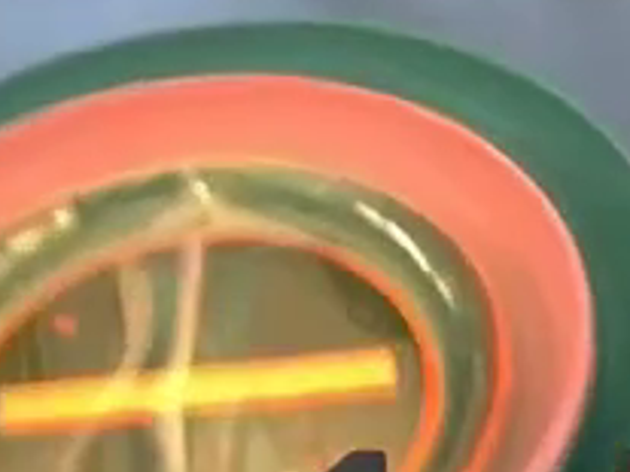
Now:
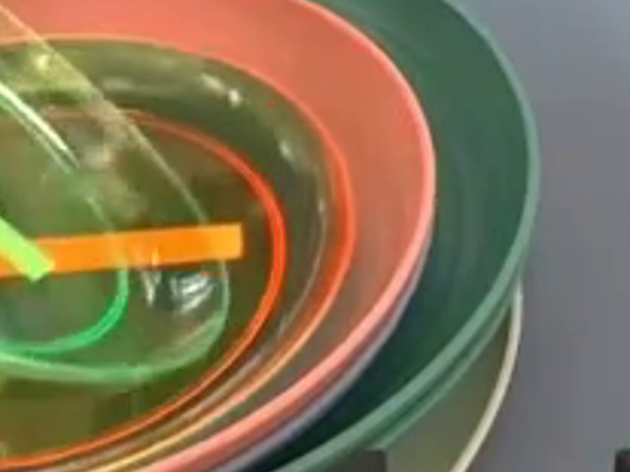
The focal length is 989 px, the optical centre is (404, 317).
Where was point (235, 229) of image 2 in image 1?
[385, 352]
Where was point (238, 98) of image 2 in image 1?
[378, 217]
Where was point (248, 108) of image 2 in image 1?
[388, 227]
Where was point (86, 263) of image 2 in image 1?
[245, 391]
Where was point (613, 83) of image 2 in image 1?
out of view
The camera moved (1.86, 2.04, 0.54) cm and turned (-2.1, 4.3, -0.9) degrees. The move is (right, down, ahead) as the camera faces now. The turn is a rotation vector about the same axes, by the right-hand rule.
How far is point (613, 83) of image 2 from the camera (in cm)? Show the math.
Same point in image 1: out of view, so can't triangulate
Estimated depth ≈ 38.0 cm
